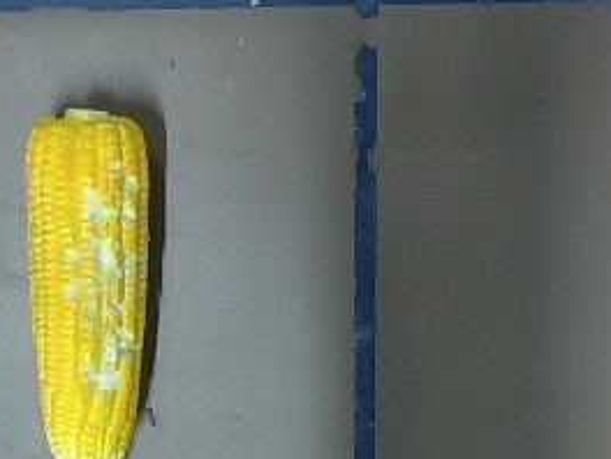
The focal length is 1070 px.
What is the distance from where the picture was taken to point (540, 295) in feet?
1.635

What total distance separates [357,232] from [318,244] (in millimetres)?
19

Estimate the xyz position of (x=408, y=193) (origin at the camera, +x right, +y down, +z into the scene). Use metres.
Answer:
(0.046, -0.016, 0.485)

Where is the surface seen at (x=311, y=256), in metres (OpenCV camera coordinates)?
(0.003, 0.012, 0.490)

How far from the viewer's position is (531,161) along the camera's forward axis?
0.485 meters

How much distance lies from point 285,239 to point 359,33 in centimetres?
9.7

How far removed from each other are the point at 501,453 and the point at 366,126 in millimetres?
171

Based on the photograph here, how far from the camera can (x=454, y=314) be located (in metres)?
0.499

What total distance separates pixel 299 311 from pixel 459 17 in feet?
0.488

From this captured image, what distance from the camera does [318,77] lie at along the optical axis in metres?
0.473

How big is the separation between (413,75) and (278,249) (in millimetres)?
97

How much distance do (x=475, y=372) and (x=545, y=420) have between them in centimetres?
4.2

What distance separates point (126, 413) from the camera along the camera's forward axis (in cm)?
46.5

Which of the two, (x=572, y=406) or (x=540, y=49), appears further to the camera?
(x=572, y=406)

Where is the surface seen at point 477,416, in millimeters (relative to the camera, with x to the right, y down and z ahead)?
(82, 89, 510)

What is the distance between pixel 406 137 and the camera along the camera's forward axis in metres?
0.480

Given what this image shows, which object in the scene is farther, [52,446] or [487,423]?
[487,423]

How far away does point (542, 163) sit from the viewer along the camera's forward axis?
0.485m

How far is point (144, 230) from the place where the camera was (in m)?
0.455

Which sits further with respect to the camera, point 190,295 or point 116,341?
point 190,295

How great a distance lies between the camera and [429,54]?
473 millimetres
